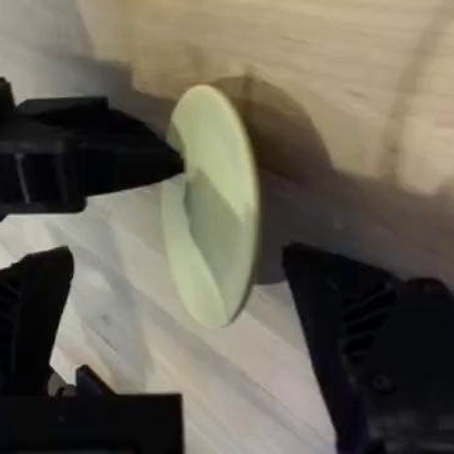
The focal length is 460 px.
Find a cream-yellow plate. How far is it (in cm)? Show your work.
Pixel: (209, 197)
Opposite edges: (210, 86), (210, 325)
Size in pixels = 325 - 86 = 239 px
Real size: about 11.1 cm
Distance = focal length * real size / size in pixels = 460 * 11.1 / 239 = 21.4 cm
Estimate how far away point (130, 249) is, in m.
0.334
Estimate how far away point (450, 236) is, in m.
0.174
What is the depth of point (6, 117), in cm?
24.6
